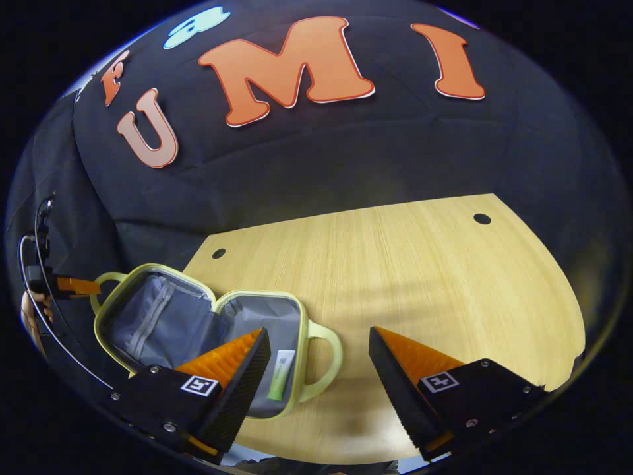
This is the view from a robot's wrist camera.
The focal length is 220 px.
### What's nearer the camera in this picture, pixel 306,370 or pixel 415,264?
Pixel 306,370

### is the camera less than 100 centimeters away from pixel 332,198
Yes

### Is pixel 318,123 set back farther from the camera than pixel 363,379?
Yes

